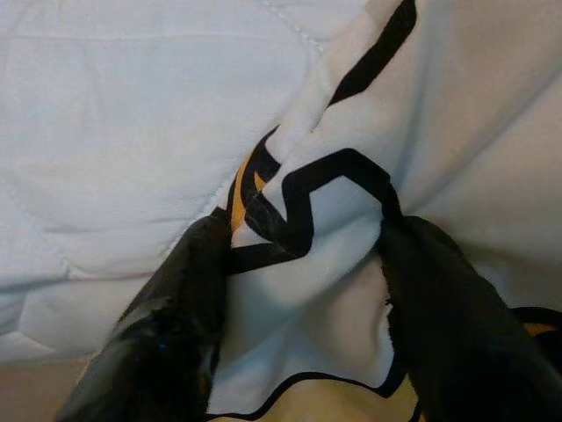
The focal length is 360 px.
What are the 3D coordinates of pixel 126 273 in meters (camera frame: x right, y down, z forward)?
(-0.046, 0.020, 0.106)

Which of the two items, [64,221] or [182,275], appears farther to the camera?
[64,221]

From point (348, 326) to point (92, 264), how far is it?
0.261 ft

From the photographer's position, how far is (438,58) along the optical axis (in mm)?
80

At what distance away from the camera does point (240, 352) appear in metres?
0.096

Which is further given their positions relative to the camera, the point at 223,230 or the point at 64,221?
the point at 64,221

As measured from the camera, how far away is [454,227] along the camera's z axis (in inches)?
3.57

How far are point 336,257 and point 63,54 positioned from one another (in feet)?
0.308

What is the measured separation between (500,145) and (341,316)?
6.0cm

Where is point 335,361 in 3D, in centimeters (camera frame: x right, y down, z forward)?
(1.7, 4.8, 11.1)

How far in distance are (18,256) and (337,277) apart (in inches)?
3.66

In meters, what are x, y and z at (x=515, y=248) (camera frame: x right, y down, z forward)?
(0.061, 0.011, 0.092)

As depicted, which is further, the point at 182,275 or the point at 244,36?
the point at 244,36

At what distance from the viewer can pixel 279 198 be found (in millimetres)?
77

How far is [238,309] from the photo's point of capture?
0.275 ft

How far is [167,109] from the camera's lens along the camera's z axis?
9.9 centimetres

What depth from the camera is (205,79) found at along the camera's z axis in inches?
3.90

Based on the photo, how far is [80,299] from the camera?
11.2 centimetres

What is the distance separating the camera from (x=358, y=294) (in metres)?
0.097

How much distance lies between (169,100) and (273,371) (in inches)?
3.61

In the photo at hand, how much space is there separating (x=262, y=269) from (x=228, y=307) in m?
0.012
